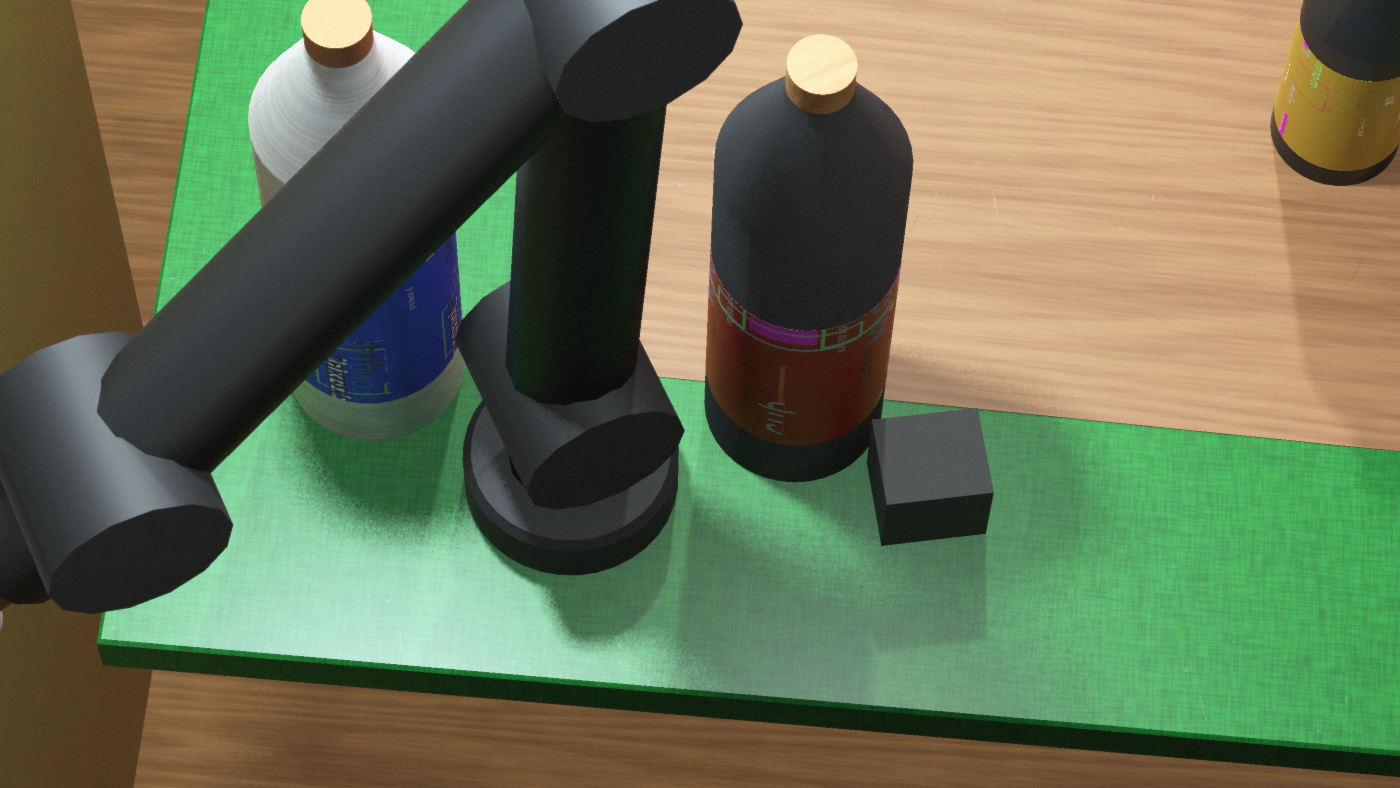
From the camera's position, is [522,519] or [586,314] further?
[522,519]

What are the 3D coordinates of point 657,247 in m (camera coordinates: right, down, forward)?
(-0.021, -0.074, 1.994)

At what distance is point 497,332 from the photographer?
1820 millimetres

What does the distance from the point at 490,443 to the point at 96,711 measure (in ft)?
2.783

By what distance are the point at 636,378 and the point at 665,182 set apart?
0.226 metres

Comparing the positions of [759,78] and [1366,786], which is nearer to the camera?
[759,78]

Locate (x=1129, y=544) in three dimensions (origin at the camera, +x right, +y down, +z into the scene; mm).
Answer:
(208, 73, 1923)

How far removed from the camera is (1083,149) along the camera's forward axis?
6.644ft

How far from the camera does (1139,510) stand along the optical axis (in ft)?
6.336

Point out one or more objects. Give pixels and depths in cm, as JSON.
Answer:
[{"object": "bottle", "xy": [804, 266], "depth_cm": 174.5}]

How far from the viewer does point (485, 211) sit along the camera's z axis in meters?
2.002

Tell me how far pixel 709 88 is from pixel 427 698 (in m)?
0.956

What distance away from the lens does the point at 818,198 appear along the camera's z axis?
171.4 cm

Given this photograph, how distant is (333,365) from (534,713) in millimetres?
1042

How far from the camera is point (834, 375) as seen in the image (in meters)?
1.840

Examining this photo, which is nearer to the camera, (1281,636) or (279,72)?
(279,72)

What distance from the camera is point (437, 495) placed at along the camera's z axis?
6.325ft

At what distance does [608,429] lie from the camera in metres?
1.798
